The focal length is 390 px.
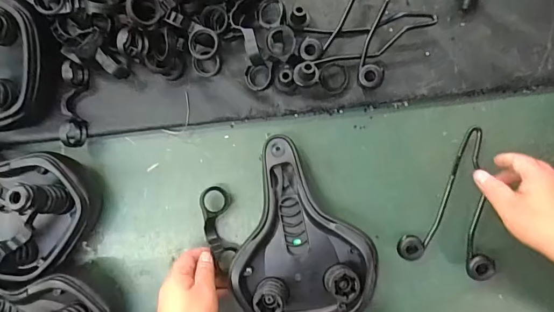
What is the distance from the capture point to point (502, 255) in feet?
1.747

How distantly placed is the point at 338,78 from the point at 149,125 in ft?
0.941

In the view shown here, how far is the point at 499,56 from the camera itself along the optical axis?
524mm

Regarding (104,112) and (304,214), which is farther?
(104,112)

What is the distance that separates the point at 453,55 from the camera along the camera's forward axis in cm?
53.2

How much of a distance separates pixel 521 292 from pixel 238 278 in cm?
38.1

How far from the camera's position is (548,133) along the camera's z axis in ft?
1.765

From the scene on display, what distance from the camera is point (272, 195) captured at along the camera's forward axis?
511 mm

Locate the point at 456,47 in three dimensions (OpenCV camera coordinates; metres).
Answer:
(0.245, -0.149, 0.531)

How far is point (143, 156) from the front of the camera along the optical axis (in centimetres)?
58.3

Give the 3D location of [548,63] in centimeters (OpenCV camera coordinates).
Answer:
(36.4, -12.4, 52.2)

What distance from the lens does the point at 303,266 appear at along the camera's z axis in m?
0.509

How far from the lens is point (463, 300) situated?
538mm

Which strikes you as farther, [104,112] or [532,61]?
[104,112]

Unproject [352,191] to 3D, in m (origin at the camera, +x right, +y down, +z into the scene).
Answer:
(0.107, 0.051, 0.554)

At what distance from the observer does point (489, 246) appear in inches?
21.11

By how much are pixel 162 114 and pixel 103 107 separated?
90mm

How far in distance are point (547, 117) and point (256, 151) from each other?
40.8 centimetres

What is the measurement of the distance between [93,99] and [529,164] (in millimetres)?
584

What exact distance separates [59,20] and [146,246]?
0.338 m
